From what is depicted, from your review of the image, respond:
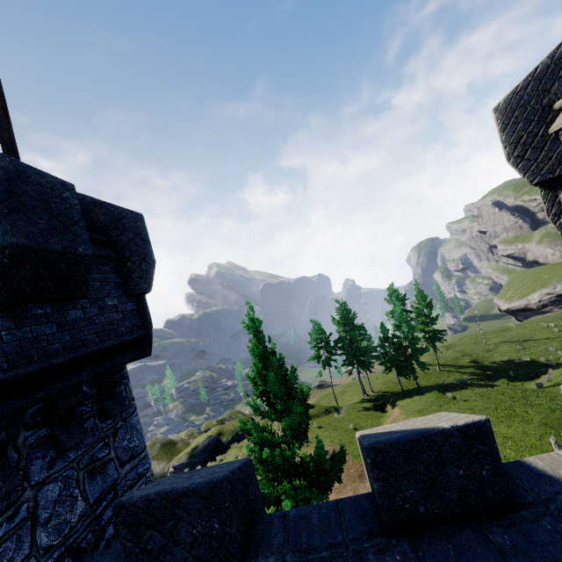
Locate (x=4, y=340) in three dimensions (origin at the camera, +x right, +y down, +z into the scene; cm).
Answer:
(-329, 71, 335)

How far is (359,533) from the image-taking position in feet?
10.3

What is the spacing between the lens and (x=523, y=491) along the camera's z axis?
3.12m

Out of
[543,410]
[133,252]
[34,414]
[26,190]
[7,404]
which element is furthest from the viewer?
[543,410]

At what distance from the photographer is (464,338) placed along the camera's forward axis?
51750mm

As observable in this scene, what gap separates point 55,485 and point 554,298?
75.8 meters

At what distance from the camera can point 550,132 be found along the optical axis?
531 centimetres

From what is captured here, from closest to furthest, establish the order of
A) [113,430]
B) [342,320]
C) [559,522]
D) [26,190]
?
1. [559,522]
2. [26,190]
3. [113,430]
4. [342,320]

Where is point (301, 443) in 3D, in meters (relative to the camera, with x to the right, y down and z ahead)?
(0.74, 5.81, 10.03)

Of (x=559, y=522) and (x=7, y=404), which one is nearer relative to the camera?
(x=559, y=522)

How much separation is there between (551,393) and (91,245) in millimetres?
35954

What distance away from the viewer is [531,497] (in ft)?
9.93

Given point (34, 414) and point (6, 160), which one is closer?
point (6, 160)

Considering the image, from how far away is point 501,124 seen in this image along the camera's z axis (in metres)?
5.81

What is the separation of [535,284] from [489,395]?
154 feet

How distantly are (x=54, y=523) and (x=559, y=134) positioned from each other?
10316mm

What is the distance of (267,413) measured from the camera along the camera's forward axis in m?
9.51

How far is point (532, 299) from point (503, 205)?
108 feet

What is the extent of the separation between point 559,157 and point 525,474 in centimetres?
554

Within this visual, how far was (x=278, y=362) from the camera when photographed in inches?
381

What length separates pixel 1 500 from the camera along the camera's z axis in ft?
10.8

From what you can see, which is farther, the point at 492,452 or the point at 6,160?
the point at 6,160

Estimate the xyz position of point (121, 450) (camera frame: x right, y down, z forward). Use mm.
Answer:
(-2989, 3186, 5270)
